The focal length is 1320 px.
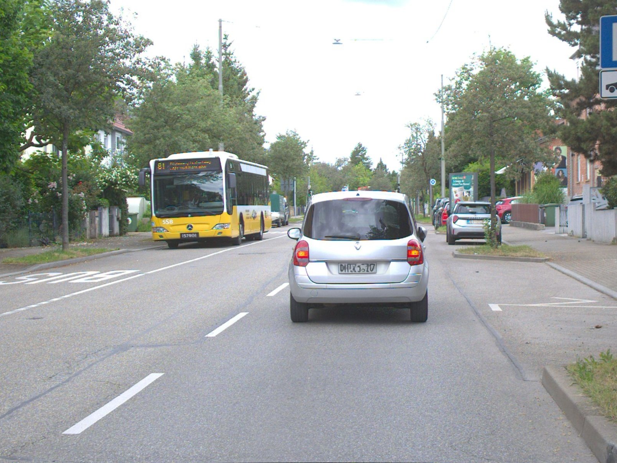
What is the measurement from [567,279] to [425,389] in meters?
13.9

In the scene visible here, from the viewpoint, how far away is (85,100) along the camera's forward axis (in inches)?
1412

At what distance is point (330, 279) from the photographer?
14.9 meters

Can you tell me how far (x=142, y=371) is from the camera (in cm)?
1146

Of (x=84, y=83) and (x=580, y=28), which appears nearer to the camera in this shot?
(x=84, y=83)

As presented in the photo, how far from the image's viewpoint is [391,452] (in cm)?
793

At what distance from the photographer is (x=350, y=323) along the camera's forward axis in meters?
15.4

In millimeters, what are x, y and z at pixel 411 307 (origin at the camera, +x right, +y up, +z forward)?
(1205, -881, 15447)

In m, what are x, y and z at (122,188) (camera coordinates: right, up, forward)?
(-7.58, 1.75, 53.99)

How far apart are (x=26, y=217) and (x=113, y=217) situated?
4269mm

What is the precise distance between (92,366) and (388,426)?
13.3ft

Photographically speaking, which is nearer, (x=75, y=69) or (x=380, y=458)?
(x=380, y=458)

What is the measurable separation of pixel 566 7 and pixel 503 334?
30.9 meters

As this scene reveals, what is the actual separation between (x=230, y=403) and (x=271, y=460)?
201 centimetres

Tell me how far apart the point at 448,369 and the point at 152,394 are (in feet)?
8.78

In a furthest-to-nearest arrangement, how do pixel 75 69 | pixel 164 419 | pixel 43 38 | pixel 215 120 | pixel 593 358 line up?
pixel 215 120 > pixel 43 38 > pixel 75 69 > pixel 593 358 > pixel 164 419

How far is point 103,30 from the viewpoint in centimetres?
3585

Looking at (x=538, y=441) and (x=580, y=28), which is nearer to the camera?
(x=538, y=441)

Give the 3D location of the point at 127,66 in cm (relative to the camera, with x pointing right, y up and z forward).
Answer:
(-468, 422, 3414)

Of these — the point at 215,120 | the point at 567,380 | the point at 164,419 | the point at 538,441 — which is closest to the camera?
the point at 538,441

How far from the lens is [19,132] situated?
102 ft

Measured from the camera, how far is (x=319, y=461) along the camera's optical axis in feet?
25.1

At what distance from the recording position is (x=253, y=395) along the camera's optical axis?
395 inches
